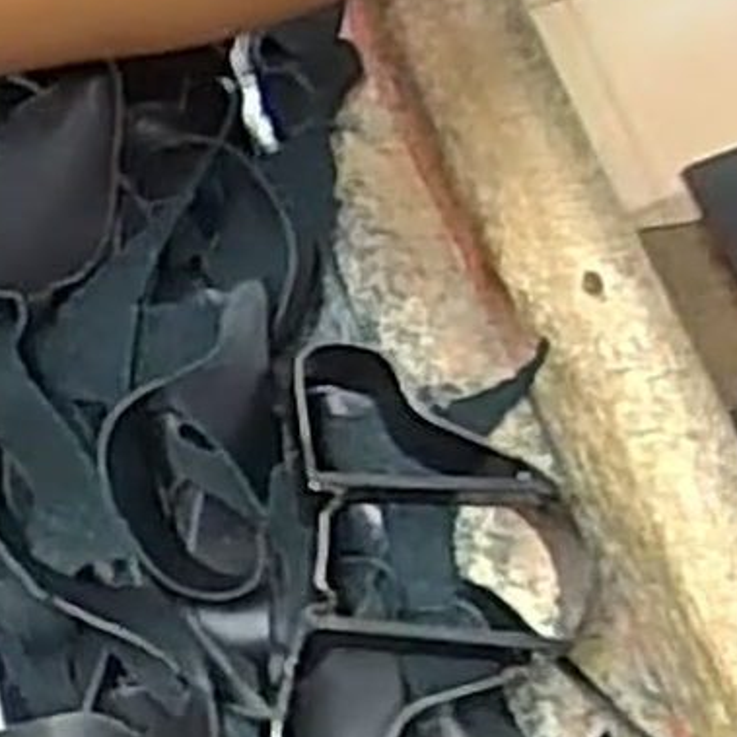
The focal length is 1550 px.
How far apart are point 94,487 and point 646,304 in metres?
0.17

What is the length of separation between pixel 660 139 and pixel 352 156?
1110 millimetres

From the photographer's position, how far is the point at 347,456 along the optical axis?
48.7cm

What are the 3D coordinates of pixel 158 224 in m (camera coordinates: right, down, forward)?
(-0.067, -0.045, 0.493)

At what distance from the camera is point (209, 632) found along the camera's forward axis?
46.5cm

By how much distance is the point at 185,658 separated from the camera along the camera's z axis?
0.42 m

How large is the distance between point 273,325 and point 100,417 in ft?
0.21

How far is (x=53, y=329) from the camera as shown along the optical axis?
476 mm

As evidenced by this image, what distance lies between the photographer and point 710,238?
1.55 m

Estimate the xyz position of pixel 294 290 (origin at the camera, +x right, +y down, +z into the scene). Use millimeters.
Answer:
(-24, -25, 503)

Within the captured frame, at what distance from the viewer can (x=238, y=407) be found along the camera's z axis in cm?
47.6

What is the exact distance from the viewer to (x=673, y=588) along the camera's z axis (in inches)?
18.07

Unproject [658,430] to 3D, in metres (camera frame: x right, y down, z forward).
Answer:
(0.085, 0.019, 0.470)

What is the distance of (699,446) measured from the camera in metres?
0.46

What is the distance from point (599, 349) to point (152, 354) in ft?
0.45

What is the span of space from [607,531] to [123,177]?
0.618 feet

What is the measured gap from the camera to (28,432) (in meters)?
0.45

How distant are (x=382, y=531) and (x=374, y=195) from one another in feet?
0.40
